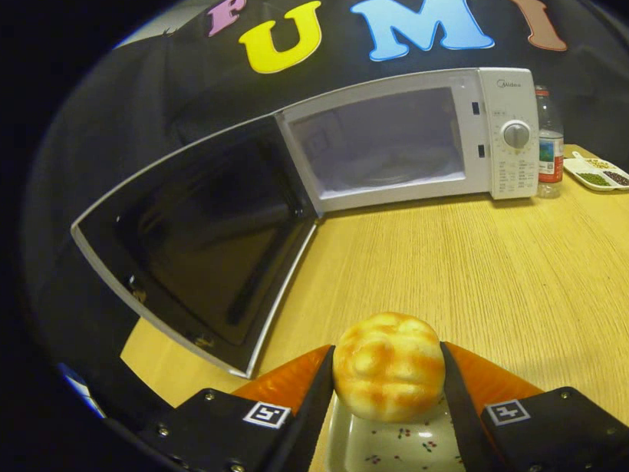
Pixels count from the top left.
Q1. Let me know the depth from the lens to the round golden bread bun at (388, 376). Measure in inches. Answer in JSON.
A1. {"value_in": 3.7}

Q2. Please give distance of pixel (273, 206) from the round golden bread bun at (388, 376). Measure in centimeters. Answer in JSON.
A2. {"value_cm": 30.0}

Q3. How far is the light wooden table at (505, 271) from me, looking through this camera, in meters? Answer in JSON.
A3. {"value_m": 0.220}

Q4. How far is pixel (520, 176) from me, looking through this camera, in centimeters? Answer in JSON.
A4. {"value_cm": 26.4}

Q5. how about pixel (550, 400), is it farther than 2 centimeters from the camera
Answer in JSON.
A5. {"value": true}

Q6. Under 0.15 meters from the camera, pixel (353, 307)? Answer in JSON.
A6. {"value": false}

